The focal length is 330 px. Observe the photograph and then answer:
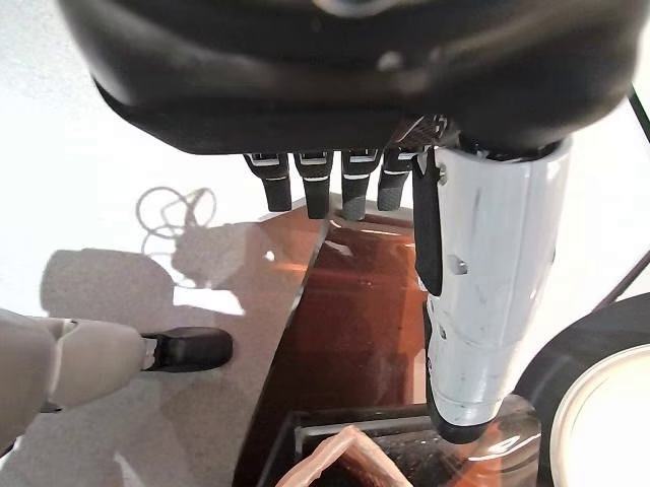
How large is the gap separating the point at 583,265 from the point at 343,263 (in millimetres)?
890

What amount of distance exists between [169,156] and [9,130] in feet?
0.71

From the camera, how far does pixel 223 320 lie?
1.781 ft

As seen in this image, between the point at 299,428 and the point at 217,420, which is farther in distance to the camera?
the point at 217,420

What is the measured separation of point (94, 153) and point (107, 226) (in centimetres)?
12.0

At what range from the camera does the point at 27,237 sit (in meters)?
0.47

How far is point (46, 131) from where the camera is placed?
1.642ft

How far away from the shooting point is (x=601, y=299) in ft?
2.89

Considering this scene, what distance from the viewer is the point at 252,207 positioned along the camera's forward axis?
591 millimetres

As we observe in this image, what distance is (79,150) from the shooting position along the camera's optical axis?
0.51m

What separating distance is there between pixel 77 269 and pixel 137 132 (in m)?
0.24

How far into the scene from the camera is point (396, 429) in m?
0.29

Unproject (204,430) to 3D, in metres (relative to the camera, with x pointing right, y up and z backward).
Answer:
(-0.206, -0.306, -0.516)

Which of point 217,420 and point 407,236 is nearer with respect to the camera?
point 407,236

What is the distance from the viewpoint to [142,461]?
1.610ft

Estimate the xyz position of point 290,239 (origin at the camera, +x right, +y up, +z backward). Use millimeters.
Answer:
(-81, -5, -604)

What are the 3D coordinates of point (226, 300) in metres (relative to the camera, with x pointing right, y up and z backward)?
(-0.181, -0.107, -0.549)

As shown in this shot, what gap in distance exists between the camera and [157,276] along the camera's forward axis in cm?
52.1

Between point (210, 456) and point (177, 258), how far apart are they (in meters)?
0.32

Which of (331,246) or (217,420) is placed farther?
(217,420)

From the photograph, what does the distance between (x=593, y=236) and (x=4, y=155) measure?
1.30 m
